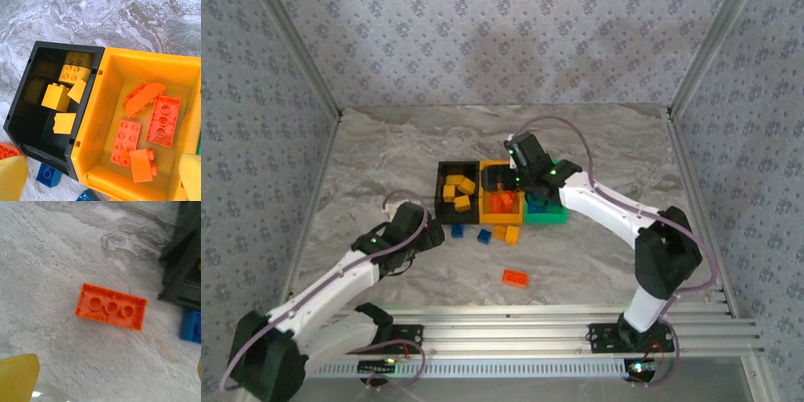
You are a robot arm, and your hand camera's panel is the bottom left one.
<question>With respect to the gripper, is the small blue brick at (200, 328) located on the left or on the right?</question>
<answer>From what I can see, right.</answer>
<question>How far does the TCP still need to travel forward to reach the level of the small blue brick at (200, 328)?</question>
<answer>About 0.073 meters, forward only.</answer>
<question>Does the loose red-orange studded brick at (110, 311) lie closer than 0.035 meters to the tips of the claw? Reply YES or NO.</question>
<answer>NO</answer>
